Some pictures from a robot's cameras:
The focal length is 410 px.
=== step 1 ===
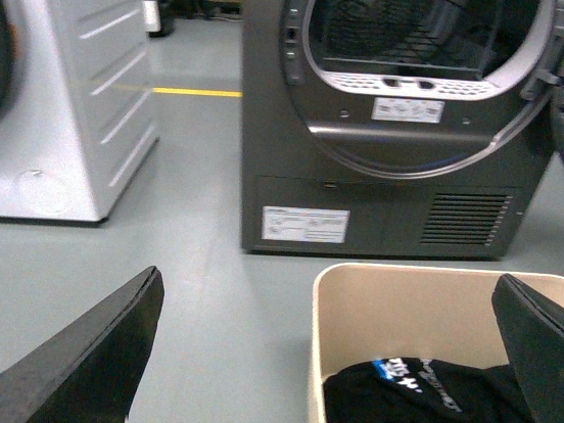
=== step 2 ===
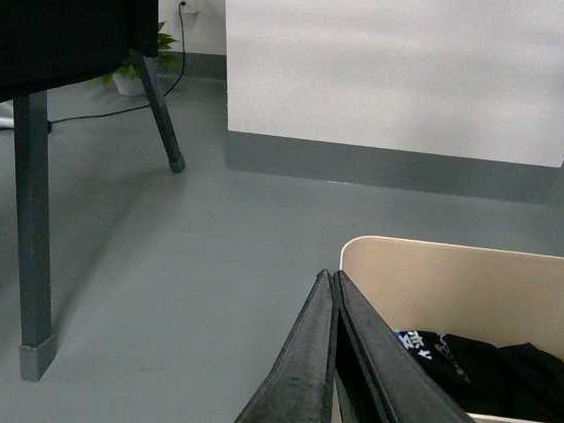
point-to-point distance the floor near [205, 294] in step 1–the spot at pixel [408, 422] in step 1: 44.3cm
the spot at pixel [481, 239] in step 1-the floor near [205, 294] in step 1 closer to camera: The floor near [205, 294] in step 1
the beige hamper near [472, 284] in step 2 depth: 59.4cm
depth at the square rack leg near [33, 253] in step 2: 58.9cm
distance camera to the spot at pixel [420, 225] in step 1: 92.2cm
